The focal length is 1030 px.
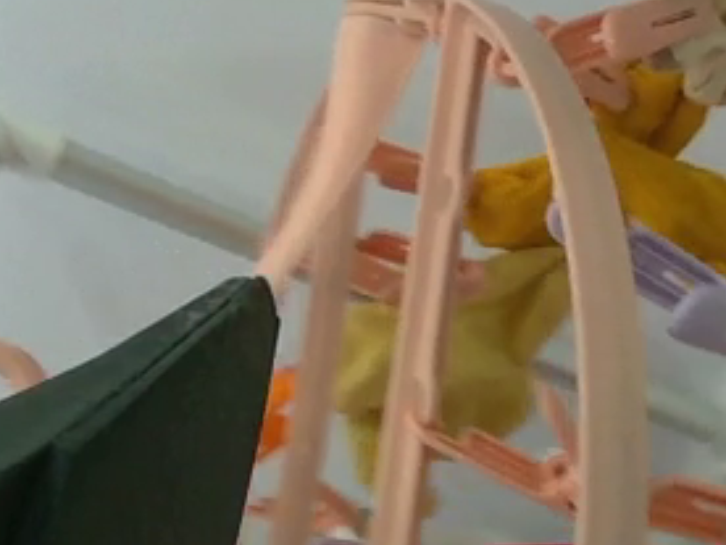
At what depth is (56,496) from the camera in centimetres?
9.0

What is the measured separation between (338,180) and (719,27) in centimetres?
13.8

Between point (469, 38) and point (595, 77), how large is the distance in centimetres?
5.0

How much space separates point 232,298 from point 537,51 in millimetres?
170

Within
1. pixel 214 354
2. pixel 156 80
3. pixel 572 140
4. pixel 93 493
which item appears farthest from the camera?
pixel 156 80

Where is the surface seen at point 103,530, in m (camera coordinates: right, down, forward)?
(-0.023, 0.023, 0.099)

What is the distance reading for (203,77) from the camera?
594mm

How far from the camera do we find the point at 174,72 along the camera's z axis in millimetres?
590

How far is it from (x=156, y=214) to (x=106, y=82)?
0.395 ft

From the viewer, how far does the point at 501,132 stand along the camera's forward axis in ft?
2.119

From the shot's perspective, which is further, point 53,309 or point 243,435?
point 53,309

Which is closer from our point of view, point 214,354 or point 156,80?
point 214,354

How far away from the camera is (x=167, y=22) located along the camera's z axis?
0.583 meters

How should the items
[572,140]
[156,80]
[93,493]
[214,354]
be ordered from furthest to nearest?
[156,80]
[572,140]
[214,354]
[93,493]

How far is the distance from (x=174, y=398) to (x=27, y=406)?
1.7 centimetres

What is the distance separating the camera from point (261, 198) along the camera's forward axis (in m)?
0.615

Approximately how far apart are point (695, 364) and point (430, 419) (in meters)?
0.467

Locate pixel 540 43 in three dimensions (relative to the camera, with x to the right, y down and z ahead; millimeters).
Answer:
(50, -65, 284)

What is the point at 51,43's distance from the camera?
57.4 centimetres

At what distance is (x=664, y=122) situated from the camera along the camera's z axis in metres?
0.360

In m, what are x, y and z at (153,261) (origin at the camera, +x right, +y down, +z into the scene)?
(-0.116, -0.008, 0.606)

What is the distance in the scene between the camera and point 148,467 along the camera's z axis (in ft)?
0.357
